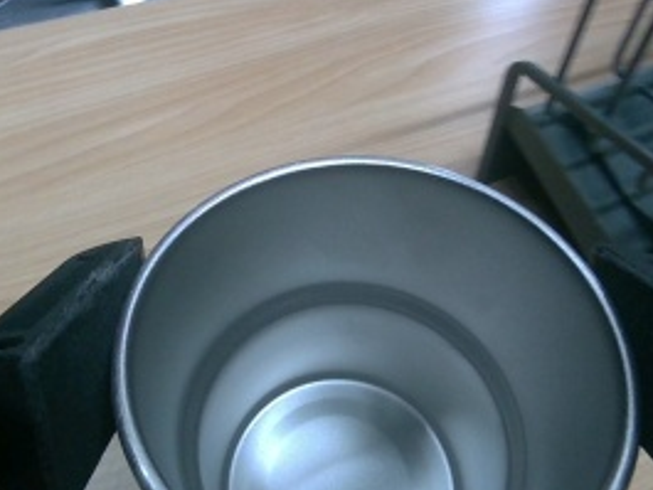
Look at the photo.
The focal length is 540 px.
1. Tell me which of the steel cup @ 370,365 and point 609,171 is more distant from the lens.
point 609,171
